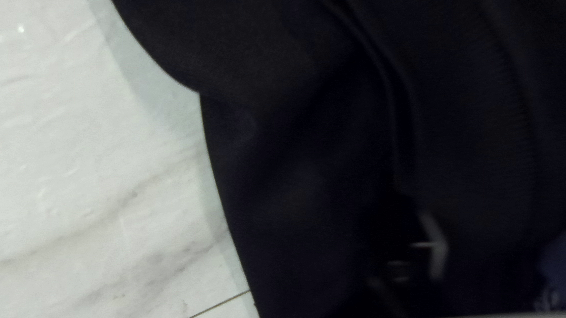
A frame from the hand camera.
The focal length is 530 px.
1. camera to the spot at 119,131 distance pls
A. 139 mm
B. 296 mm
A. 139 mm
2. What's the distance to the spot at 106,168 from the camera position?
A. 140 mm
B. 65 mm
A. 140 mm
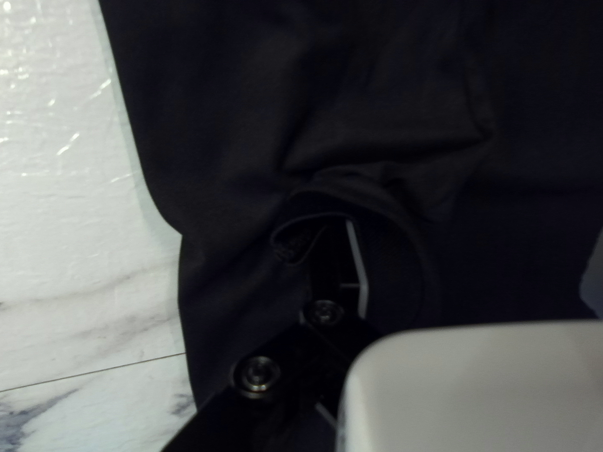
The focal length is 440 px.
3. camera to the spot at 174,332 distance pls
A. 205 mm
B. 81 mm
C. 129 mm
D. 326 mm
A. 205 mm
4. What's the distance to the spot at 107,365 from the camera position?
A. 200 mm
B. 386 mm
A. 200 mm
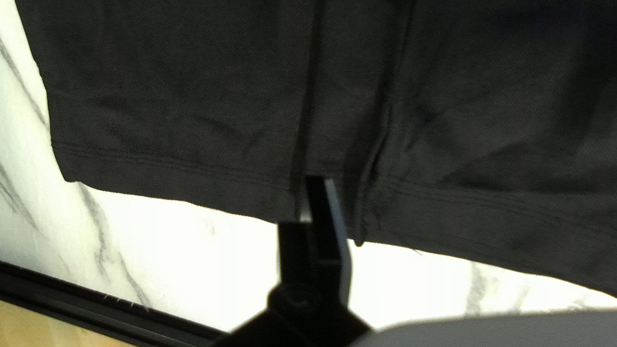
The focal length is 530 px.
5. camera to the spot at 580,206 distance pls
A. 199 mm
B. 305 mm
A. 199 mm
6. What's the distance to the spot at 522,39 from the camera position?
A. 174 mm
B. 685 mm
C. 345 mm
A. 174 mm
